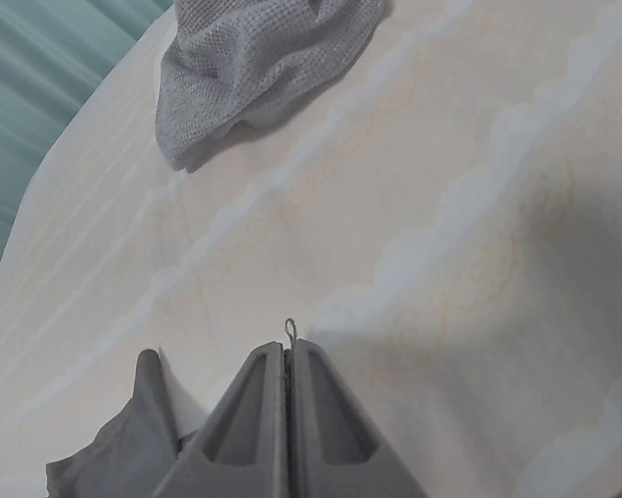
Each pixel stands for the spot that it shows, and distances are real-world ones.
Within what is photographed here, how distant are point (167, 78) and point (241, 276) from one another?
14.7 centimetres

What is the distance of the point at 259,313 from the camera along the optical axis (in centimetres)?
12.7

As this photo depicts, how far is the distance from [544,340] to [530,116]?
0.247 feet

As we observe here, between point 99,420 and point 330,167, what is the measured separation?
206 mm

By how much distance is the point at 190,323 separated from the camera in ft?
0.481

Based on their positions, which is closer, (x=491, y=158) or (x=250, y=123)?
(x=491, y=158)

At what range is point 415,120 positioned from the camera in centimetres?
11.8

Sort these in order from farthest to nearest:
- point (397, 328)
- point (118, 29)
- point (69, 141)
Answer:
point (118, 29)
point (69, 141)
point (397, 328)

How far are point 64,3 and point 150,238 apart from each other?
1367 mm

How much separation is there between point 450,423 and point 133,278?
0.645 ft

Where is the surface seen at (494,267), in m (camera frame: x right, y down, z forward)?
(0.056, 0.007, 0.088)

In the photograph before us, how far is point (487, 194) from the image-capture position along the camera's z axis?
9.4 cm

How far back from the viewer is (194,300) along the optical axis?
15.0 cm

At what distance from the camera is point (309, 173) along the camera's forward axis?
5.48 inches

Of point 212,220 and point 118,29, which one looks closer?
point 212,220

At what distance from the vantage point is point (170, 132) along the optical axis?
6.77 inches

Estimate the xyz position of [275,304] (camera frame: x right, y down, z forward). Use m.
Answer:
(-0.014, 0.023, 0.125)

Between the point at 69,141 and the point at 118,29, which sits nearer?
the point at 69,141

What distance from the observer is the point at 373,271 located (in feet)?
0.356

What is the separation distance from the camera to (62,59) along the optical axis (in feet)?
2.878

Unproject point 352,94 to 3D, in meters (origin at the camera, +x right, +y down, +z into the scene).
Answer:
(0.023, -0.077, 0.142)

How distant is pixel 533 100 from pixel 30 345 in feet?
1.539

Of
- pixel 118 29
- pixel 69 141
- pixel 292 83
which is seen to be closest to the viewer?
pixel 292 83
